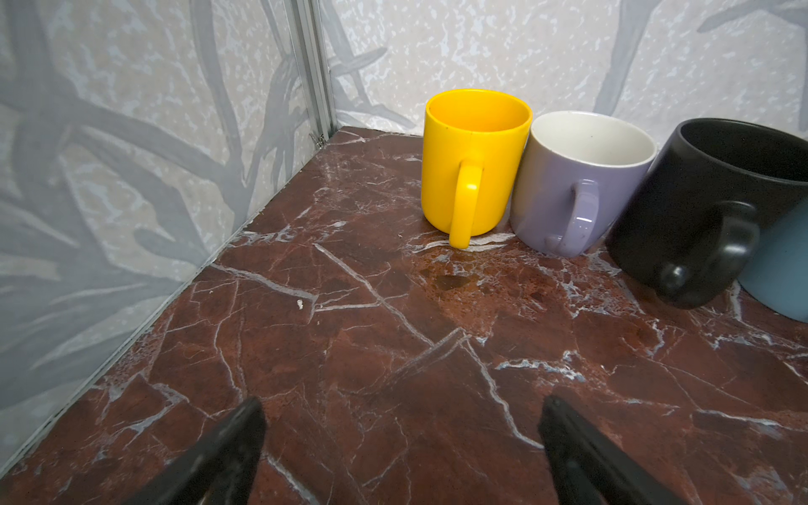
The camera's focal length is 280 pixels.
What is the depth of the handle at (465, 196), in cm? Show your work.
Physical size ≈ 5.8 cm
Endpoints: (457, 247), (472, 162)
Size in pixels = √((472 − 457)² + (247 − 162)²) = 86 px
Depth = focal length × physical size ÷ size in pixels = 280 × 5.8 ÷ 86 = 18.9 cm
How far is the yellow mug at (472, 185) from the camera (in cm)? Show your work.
Physical size ≈ 13.2 cm
Endpoints: (468, 245), (481, 89)
Size in pixels = √((481 − 468)² + (245 − 89)²) = 157 px
Depth = focal length × physical size ÷ size in pixels = 280 × 13.2 ÷ 157 = 23.5 cm
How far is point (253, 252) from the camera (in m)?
0.258
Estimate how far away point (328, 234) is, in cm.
27.2
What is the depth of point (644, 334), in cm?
20.0
